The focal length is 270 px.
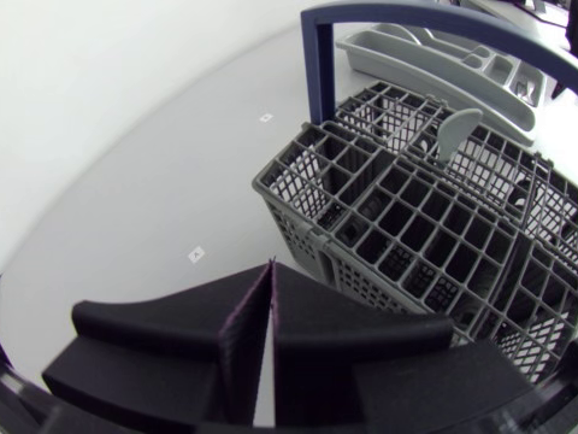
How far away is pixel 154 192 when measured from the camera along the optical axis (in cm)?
36.9

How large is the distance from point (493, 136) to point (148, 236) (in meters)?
0.382

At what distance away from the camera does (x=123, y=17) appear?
34.9 centimetres

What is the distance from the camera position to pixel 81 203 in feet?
1.328

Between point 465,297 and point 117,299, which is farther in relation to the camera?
point 117,299

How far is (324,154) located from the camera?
0.182 metres

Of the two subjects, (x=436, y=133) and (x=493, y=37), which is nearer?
(x=493, y=37)

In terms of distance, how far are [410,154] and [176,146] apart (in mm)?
380

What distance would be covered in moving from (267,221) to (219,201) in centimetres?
7.4

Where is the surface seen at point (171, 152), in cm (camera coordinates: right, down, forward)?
(-19.4, -10.4, 41.2)

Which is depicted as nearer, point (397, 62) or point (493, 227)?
point (493, 227)

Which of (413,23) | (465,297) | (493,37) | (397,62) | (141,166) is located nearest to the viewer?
(493,37)

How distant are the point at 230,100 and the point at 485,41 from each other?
0.459 meters

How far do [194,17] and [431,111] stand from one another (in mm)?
548

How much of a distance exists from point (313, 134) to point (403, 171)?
68 millimetres

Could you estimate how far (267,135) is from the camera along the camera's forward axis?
379 millimetres

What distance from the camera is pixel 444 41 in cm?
41.1

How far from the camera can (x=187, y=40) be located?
47.8 centimetres

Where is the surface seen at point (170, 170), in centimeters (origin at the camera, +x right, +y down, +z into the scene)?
(-18.2, -6.9, 38.6)

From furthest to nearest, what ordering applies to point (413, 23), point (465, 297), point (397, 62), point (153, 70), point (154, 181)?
point (153, 70), point (154, 181), point (397, 62), point (465, 297), point (413, 23)

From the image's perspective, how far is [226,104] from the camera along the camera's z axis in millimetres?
453

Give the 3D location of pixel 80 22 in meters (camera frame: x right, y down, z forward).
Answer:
(-0.387, -0.348, 0.291)

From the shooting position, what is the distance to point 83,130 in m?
0.425
